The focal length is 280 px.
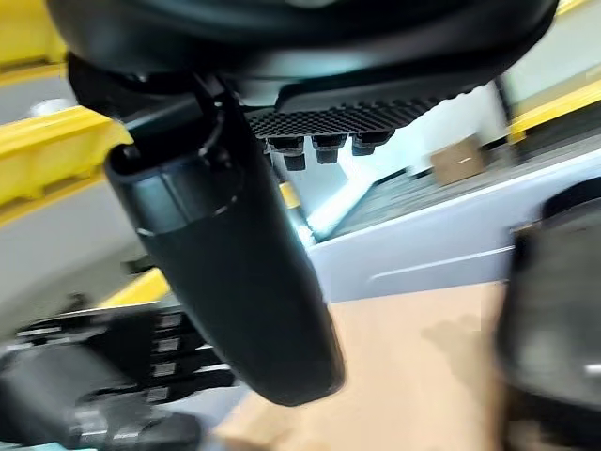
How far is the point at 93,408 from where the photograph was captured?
0.523ft

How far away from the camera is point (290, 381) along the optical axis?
8.4cm

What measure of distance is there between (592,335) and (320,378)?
16.9 centimetres

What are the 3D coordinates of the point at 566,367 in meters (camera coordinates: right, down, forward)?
(0.141, 0.070, 0.149)

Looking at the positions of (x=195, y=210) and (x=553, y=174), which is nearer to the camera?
(x=195, y=210)

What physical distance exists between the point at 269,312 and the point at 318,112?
0.049m

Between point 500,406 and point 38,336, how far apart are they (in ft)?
1.120

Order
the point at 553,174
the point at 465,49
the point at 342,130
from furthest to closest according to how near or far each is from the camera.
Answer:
the point at 553,174
the point at 342,130
the point at 465,49

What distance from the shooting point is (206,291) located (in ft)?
0.211

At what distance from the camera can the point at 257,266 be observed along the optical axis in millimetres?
64

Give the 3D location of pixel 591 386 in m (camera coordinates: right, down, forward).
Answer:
(0.140, 0.073, 0.134)

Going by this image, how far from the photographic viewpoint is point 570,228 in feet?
0.832

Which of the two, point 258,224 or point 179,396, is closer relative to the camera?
point 258,224

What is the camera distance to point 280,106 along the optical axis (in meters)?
0.059

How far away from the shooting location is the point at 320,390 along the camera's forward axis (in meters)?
0.088

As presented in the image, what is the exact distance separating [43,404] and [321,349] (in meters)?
0.176

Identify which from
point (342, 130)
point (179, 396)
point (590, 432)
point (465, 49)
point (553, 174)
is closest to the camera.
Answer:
point (465, 49)

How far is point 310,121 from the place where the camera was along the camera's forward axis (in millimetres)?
71

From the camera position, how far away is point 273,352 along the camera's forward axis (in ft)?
0.251

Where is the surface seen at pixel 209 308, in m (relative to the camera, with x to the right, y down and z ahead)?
(-0.021, 0.017, 0.067)

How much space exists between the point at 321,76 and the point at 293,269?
4.1 centimetres

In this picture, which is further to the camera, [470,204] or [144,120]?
[470,204]

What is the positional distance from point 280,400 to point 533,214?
0.378 metres
